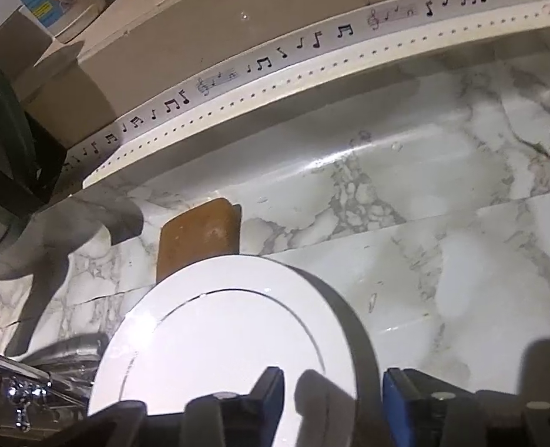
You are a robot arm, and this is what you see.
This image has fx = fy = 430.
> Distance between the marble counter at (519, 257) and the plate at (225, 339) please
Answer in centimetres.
Straight line: 13.9 cm.
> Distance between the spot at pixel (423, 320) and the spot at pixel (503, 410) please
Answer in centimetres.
Straight line: 8.9 cm.
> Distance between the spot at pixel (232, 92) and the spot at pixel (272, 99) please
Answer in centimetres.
Straight line: 2.5 cm.
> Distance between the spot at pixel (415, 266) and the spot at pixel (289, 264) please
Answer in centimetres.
Straight line: 6.3 cm.
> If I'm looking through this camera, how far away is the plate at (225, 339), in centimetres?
I'd say 20.4 cm.
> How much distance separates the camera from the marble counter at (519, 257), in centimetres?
I'd estimate 16.0 cm.
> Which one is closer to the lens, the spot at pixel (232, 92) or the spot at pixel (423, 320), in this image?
The spot at pixel (423, 320) is nearer the lens.
